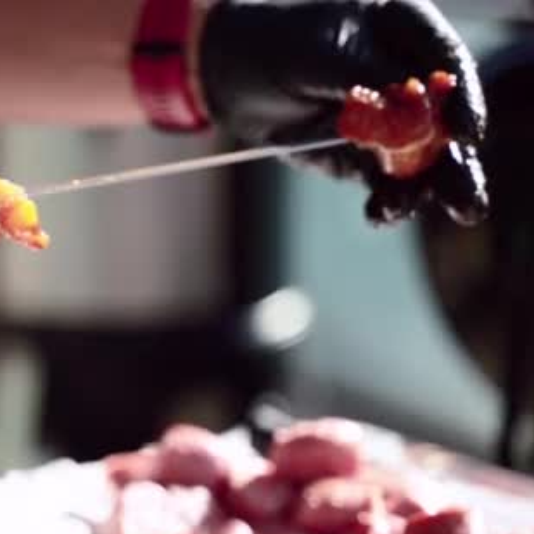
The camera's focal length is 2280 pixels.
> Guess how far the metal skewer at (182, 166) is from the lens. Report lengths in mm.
About 1037 millimetres
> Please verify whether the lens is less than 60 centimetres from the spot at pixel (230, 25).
Nope
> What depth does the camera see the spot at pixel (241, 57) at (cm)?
About 114.8 centimetres
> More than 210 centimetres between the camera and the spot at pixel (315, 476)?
Nope
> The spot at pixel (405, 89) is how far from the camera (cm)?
About 106.7 centimetres
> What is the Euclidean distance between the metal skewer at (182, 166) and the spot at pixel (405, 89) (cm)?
About 11.7 centimetres
